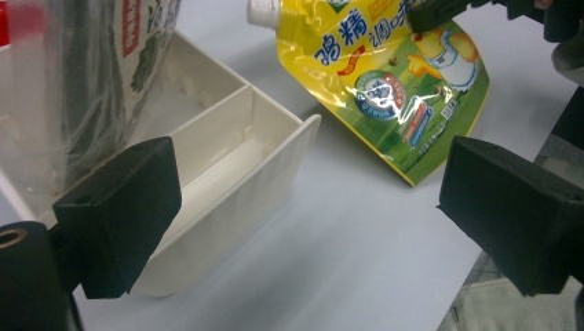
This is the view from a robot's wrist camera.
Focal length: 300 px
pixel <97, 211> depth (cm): 5.7
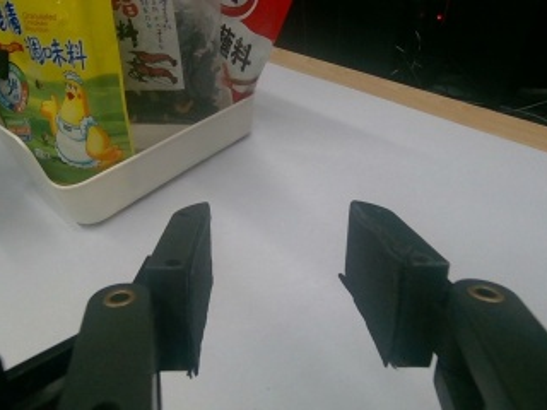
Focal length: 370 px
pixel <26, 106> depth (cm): 28.8
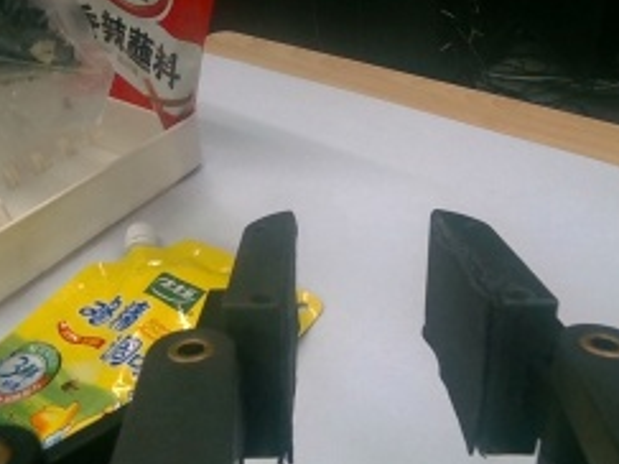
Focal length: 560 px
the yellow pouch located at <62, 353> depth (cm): 29.7
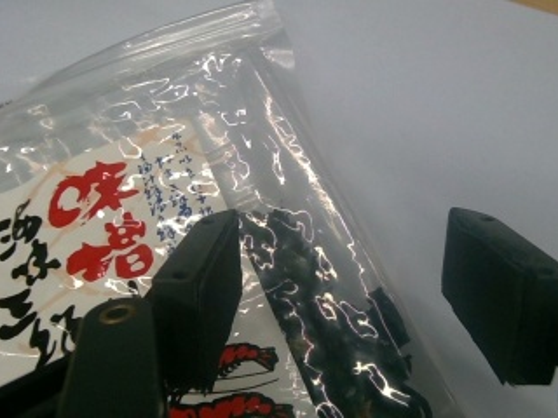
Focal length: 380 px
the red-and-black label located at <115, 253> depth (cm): 12.7
